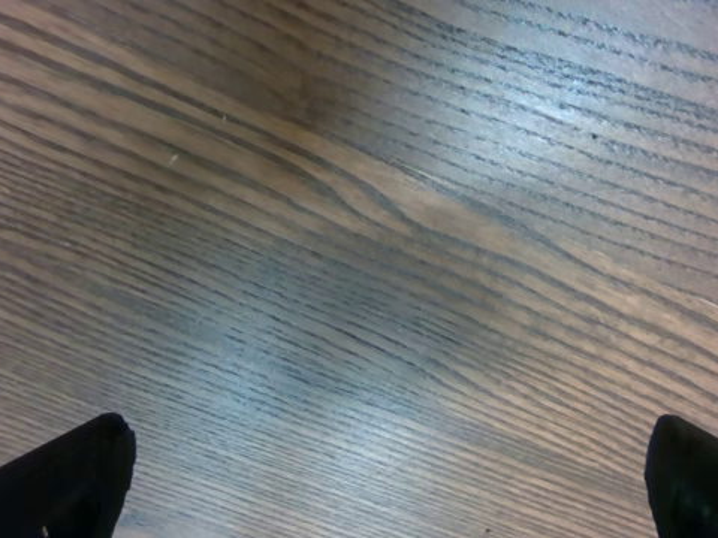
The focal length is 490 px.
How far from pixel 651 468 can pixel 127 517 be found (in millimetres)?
193

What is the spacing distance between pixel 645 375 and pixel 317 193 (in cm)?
12.7

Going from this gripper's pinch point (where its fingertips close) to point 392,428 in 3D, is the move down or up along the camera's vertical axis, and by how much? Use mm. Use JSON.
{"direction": "down", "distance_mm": 23}

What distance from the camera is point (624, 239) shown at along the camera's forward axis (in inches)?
5.76

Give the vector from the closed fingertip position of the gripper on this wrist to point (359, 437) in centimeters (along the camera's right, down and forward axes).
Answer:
(-0.4, 2.7, 8.1)

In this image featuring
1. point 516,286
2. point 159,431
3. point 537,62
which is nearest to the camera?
point 537,62

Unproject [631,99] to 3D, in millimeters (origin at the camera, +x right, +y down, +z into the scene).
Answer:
(77, -48, 132)

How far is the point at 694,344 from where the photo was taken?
0.157 meters

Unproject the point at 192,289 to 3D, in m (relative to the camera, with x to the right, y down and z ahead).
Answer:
(-0.053, 0.006, 0.159)

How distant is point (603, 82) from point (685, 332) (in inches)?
3.45

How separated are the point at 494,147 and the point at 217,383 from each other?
0.120 meters

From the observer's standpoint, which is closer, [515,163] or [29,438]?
[515,163]

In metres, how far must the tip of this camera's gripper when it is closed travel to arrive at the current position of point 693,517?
0.054

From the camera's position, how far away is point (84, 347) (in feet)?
0.554

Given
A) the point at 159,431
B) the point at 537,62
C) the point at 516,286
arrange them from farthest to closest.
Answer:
the point at 159,431, the point at 516,286, the point at 537,62

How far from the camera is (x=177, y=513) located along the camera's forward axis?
19.3cm

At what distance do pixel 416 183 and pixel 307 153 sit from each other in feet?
0.109

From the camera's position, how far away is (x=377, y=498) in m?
0.186

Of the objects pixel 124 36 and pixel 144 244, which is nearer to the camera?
pixel 124 36

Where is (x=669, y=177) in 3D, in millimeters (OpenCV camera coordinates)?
(92, -27, 139)

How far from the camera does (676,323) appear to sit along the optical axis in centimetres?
15.5

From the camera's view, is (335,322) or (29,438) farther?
(29,438)

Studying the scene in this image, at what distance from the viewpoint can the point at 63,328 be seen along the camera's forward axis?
0.547 ft

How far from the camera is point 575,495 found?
0.595 ft

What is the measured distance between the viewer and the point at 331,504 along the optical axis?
0.188 meters

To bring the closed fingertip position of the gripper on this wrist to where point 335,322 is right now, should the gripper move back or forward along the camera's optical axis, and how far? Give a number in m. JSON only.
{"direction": "forward", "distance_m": 0.066}
